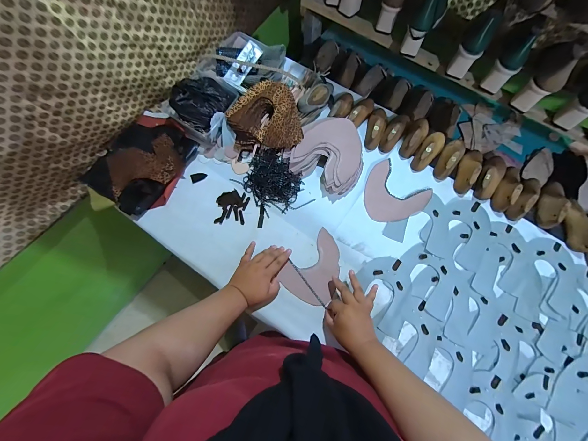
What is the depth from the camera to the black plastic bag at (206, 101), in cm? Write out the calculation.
Edge pixels: (180, 81), (224, 112)
True size across the view ~ 14.4 cm
Size in pixels = sqrt((224 - 180)**2 + (112 - 81)**2) = 54 px
Focal length ~ 250 px
Depth = focal length * true size / size in pixels = 250 * 14.4 / 54 = 66.7 cm
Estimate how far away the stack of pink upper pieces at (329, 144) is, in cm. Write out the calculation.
Edge pixels: (329, 117), (330, 194)
True size across the view ~ 20.4 cm
Size in pixels = sqrt((330 - 329)**2 + (194 - 117)**2) = 77 px
Depth = focal length * true size / size in pixels = 250 * 20.4 / 77 = 66.2 cm
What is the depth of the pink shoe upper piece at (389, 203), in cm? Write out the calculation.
Edge pixels: (369, 172), (422, 210)
True size across the view ~ 17.3 cm
Size in pixels = sqrt((422 - 369)**2 + (210 - 172)**2) = 65 px
Depth = focal length * true size / size in pixels = 250 * 17.3 / 65 = 66.5 cm
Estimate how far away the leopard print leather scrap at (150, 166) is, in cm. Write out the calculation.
Edge pixels: (111, 183), (182, 157)
True size across the view ~ 20.1 cm
Size in pixels = sqrt((182 - 111)**2 + (183 - 157)**2) = 76 px
Depth = focal length * true size / size in pixels = 250 * 20.1 / 76 = 66.1 cm
